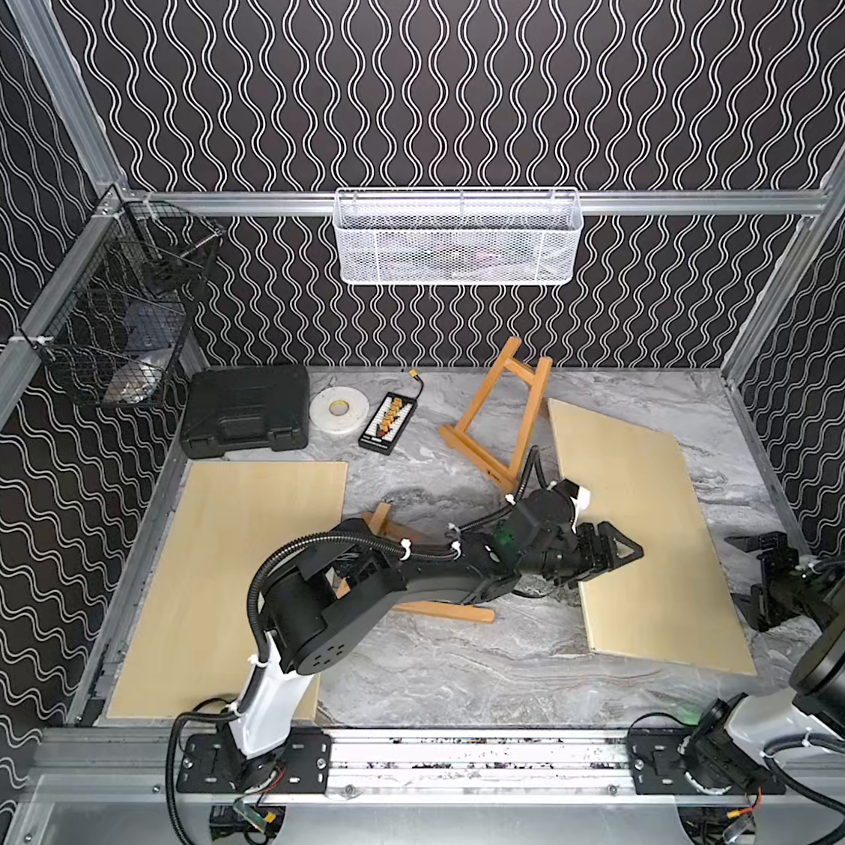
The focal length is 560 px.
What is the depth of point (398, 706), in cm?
81.0
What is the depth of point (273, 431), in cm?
105.2
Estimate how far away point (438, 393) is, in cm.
118.9
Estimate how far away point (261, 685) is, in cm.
57.2
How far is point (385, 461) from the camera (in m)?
1.080
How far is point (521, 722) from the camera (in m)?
0.797
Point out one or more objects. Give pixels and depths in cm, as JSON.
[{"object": "black charger board with cable", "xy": [381, 434], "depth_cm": 110.1}, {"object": "white wire mesh basket", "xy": [434, 231], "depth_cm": 61.1}, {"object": "white tape roll", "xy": [338, 412], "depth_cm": 114.9}, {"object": "black plastic tool case", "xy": [229, 410], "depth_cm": 108.2}]
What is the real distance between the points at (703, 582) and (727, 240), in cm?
61.8
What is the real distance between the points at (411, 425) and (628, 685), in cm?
60.1
